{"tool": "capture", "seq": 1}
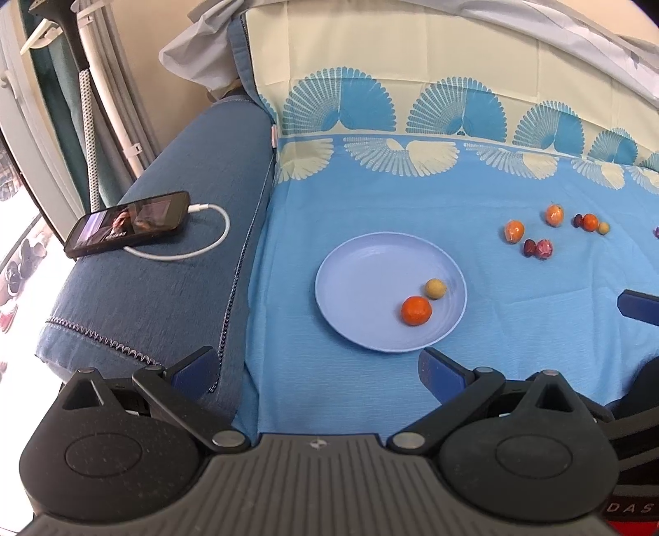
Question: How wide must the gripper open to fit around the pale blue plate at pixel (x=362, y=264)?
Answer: Approx. 7.9in

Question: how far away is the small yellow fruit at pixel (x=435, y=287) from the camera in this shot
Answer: Approx. 15.0in

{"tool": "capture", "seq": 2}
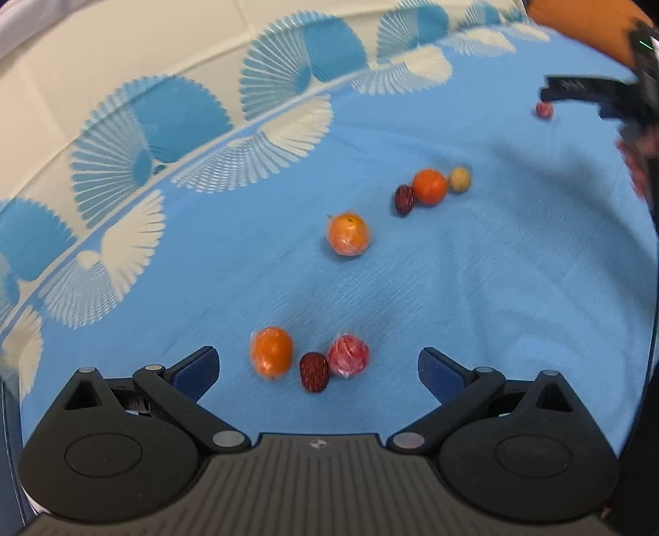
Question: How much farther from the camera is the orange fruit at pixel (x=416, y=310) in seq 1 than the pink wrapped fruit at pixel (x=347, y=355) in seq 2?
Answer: 5.6in

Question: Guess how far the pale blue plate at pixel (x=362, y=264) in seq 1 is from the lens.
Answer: Approx. 17.2in

